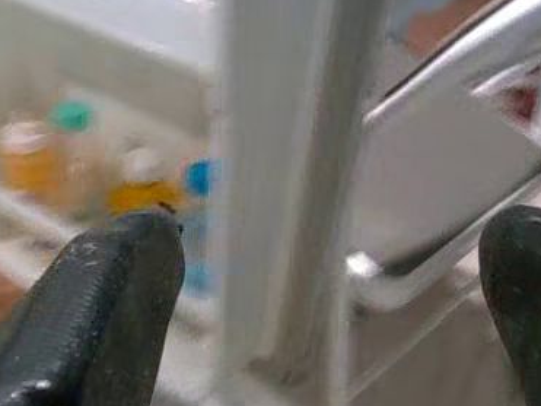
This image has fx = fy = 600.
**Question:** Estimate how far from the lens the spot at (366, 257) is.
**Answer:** 54.1 centimetres

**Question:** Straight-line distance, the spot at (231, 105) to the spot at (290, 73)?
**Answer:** 4.7 centimetres

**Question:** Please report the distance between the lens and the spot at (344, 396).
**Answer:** 66.3 centimetres

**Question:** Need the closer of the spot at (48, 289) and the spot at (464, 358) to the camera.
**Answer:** the spot at (48, 289)

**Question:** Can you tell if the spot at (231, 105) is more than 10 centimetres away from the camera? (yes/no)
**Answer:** yes

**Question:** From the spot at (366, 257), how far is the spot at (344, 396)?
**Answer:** 20.6 centimetres

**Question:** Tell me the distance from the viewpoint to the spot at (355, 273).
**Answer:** 54.7 centimetres

